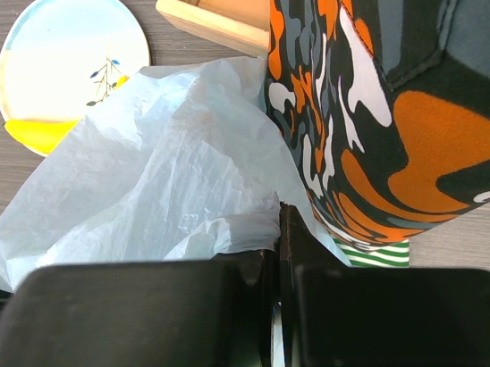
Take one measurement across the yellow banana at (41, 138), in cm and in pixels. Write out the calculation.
Real span ≈ 3.8 cm
Edges: (41, 121), (41, 154)
Span in pixels = 154 − 121 = 33 px
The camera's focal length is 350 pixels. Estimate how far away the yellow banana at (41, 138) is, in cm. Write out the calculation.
Distance from the camera = focal length × real span / span in pixels = 350 × 3.8 / 33 = 40.3 cm
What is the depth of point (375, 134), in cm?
9.9
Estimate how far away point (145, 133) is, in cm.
22.9
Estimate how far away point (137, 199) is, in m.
0.17
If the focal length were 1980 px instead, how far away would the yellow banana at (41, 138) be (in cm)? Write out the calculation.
Distance from the camera = focal length × real span / span in pixels = 1980 × 3.8 / 33 = 228.0 cm
